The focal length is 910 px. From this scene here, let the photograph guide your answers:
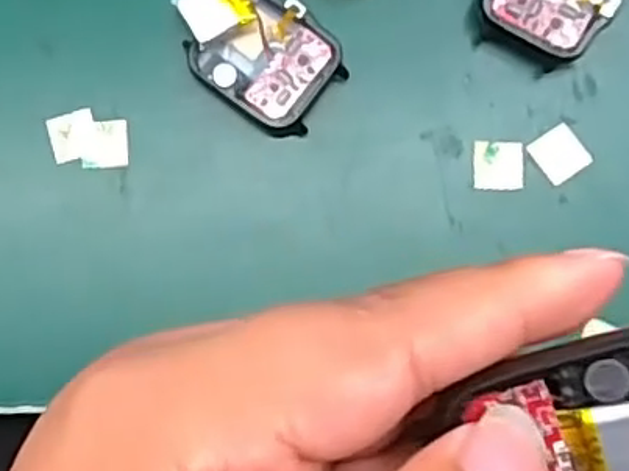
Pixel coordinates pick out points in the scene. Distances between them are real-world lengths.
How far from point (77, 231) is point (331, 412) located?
176 mm

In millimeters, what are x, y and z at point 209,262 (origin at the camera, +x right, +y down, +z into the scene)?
(-34, 8, 296)

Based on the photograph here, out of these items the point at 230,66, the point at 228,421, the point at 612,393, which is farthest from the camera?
the point at 230,66

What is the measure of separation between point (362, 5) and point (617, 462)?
7.23 inches

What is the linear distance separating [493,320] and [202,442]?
0.166 feet

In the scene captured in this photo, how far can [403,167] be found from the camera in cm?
29.7

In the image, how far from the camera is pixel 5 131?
29.4 centimetres

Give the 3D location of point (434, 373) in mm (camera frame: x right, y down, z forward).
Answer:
(18, 21, 146)

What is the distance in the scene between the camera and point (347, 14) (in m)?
0.298

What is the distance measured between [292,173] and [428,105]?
0.050m

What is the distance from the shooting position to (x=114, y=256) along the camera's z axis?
11.56 inches

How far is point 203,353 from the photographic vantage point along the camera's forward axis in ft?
0.448

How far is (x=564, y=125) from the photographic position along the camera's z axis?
299 millimetres

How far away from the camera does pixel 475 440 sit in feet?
0.482

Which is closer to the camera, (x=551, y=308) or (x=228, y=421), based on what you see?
(x=228, y=421)

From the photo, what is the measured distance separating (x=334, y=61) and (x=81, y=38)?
86 mm

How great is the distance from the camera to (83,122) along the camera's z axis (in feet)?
0.963

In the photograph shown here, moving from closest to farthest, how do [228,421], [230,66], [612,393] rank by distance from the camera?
[228,421]
[612,393]
[230,66]

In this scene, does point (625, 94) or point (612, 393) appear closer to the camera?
point (612, 393)

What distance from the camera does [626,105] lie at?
0.984 ft

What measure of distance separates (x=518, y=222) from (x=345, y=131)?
0.203 ft

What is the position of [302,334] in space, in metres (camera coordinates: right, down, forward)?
(-0.002, 0.015, 0.141)

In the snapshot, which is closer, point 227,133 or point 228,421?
point 228,421
